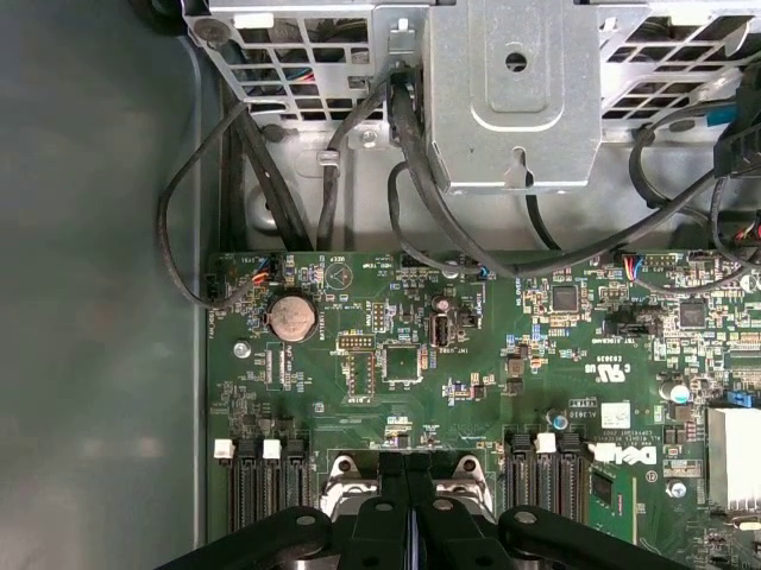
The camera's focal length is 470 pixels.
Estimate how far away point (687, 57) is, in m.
0.166
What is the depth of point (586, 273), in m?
0.214
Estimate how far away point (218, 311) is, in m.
0.215
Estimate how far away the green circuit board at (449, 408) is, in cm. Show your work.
True size ~ 22.5 cm
Edge pixels: (208, 404), (705, 413)
Size in the image = sqrt((705 - 208)**2 + (413 - 404)**2) = 497 px
Distance from the camera = focal length * true size / size in the image = 470 * 22.5 / 497 = 21.3 cm
